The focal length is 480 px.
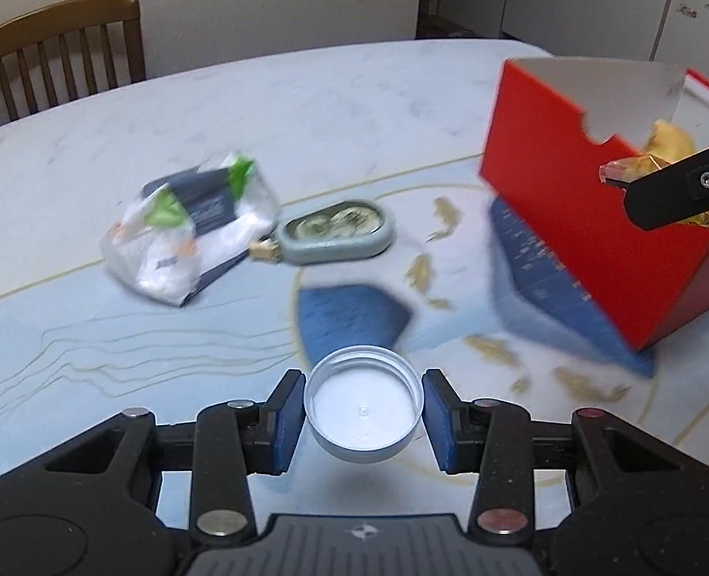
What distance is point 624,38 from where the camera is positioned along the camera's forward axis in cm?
175.2

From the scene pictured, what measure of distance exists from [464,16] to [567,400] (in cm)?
306.7

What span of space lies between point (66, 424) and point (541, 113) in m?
0.357

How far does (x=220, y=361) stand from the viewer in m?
0.261

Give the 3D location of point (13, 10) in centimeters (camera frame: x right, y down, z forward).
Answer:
(-79.3, -62.4, 74.8)

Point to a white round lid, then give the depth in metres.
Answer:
[364,412], 0.152 metres

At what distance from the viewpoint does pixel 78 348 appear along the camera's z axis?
0.259 metres

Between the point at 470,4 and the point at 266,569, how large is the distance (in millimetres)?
3184

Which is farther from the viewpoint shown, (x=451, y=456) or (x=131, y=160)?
(x=131, y=160)

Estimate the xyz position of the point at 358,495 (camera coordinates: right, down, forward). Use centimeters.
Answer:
(0.1, 9.9, 21.3)

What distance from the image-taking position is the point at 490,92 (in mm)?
514

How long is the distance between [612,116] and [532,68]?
0.135 meters

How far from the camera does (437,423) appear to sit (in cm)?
11.7

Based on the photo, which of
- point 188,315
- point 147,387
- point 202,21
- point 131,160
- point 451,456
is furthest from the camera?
point 202,21

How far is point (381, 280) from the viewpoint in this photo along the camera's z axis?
1.006 feet

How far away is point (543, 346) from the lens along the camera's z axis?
0.902 feet

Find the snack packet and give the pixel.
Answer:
(633, 166)

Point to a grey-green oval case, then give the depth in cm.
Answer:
[339, 231], 31.7 cm

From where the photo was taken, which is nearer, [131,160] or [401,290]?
[401,290]

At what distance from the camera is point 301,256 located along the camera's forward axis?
30.6cm
